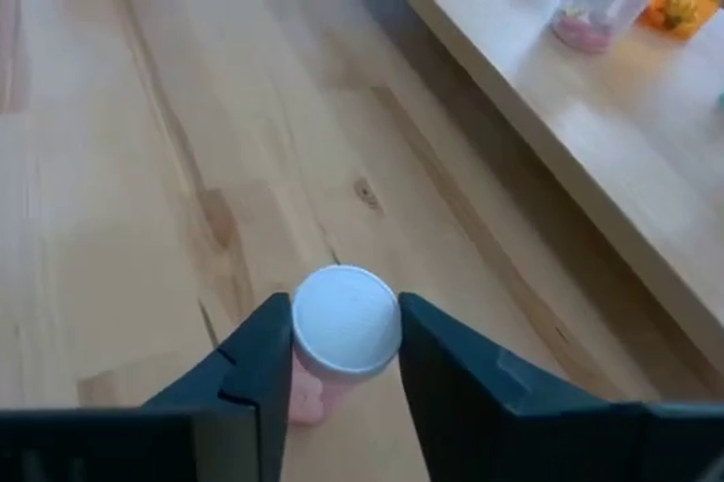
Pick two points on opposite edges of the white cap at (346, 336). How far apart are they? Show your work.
Real size ≈ 2.8 cm
Edges: (346, 264), (346, 379)
Apparent size = 379 − 264 = 115 px
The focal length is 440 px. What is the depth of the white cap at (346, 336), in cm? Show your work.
Distance = focal length × real size ÷ apparent size = 440 × 2.8 ÷ 115 = 10.7 cm
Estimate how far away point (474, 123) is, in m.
0.242
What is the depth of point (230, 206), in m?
0.187
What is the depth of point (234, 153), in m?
0.203
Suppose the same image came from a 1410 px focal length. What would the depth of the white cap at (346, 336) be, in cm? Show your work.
Distance = focal length × real size ÷ apparent size = 1410 × 2.8 ÷ 115 = 34.3 cm
